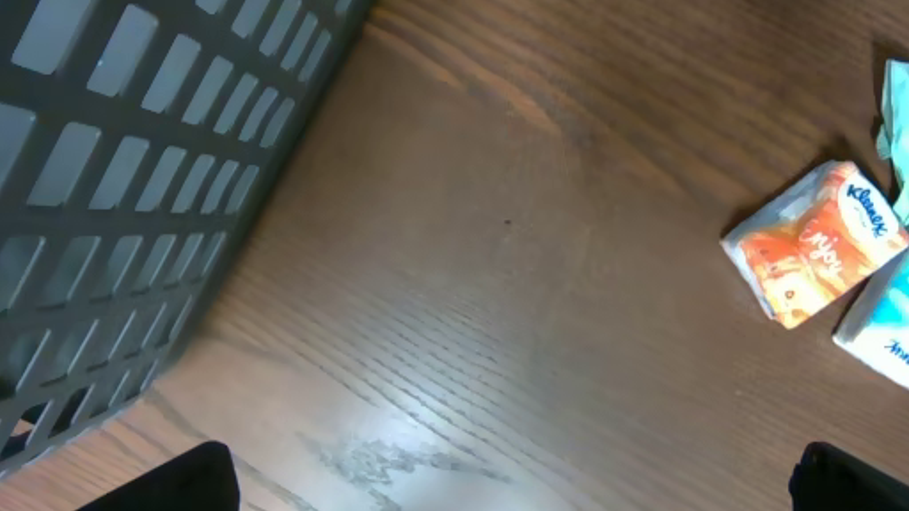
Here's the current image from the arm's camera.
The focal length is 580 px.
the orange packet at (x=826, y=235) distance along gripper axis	0.182 meters
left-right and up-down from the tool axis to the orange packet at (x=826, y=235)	right 0.151 meters / down 0.030 meters
